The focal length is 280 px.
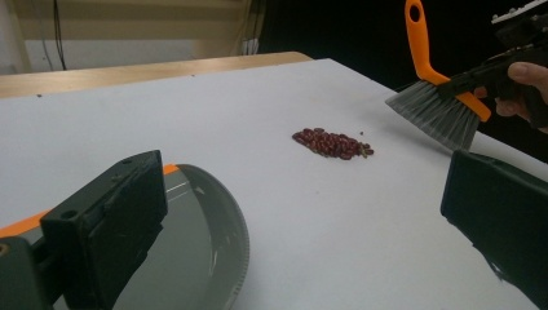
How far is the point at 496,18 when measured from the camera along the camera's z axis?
1.225 feet

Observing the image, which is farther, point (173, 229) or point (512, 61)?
point (512, 61)

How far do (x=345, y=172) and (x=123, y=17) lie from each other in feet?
4.786

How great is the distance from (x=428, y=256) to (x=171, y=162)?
0.852 ft

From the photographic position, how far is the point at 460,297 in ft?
0.747

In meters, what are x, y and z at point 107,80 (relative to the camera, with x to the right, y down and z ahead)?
(-0.238, -0.107, 0.400)

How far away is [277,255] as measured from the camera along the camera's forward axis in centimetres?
22.1

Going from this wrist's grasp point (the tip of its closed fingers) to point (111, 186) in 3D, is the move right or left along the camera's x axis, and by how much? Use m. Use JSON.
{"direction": "left", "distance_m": 0.047}

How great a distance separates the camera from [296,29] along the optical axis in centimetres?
130.8

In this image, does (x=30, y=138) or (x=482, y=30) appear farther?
(x=482, y=30)

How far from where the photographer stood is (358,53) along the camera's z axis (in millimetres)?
1040

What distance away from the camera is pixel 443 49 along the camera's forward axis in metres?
0.859

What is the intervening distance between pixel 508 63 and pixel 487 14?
1.870 feet

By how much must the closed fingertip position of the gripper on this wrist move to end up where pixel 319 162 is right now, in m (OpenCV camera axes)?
(0.045, 0.007, 0.225)

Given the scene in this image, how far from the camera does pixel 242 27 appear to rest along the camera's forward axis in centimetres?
176.8

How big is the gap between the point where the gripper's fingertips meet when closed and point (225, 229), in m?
0.118

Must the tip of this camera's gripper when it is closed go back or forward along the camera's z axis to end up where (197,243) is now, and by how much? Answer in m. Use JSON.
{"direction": "forward", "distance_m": 0.098}

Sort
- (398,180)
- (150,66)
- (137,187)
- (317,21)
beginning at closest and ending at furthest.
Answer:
(137,187)
(398,180)
(150,66)
(317,21)

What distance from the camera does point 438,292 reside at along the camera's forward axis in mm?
227

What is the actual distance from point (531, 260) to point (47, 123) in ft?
1.205

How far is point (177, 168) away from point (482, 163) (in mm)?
237

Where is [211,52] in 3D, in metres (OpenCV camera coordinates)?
(-0.392, -0.643, 1.751)

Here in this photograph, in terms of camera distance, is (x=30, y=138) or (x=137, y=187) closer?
(x=137, y=187)

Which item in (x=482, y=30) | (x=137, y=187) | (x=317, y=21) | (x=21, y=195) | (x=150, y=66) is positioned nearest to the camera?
(x=137, y=187)

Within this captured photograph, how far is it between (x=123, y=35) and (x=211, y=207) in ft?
4.906

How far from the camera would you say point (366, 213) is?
0.284m

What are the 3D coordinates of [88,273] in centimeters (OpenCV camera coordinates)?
(-3.7, 2.3, 5.5)
